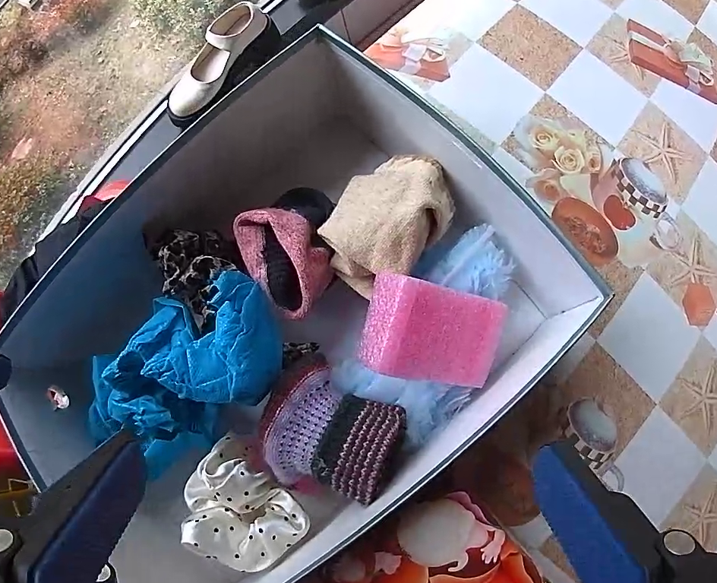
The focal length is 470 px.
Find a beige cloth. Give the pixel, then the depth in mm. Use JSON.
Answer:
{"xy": [393, 220], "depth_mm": 227}

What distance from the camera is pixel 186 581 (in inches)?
9.23

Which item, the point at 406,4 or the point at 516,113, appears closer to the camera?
the point at 516,113

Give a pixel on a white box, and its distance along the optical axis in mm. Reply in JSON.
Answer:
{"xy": [551, 242], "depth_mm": 205}

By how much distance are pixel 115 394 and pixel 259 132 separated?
17.5 centimetres

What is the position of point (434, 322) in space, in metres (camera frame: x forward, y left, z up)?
(0.213, -0.035, -0.014)

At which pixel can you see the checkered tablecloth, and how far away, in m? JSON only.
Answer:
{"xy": [712, 166], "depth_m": 0.282}

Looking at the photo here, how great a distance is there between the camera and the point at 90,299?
26.0cm

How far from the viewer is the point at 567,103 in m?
0.303

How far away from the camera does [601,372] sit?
0.270 metres

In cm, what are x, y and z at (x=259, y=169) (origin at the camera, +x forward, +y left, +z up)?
(29.9, 6.5, 8.1)

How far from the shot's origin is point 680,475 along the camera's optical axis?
250mm

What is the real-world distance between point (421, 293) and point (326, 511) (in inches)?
5.93

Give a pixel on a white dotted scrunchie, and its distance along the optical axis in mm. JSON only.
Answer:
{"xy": [241, 508], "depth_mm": 237}

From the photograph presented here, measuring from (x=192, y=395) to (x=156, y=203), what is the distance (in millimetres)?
112

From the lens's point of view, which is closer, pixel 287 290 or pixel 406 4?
pixel 287 290

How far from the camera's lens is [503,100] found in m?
0.308

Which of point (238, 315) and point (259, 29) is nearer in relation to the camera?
point (238, 315)

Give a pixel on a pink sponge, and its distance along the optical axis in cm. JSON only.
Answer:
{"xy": [430, 327], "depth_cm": 21.3}

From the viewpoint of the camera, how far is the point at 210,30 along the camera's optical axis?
26.18 inches

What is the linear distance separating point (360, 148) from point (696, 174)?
26.0 centimetres

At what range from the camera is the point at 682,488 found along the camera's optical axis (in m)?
0.248
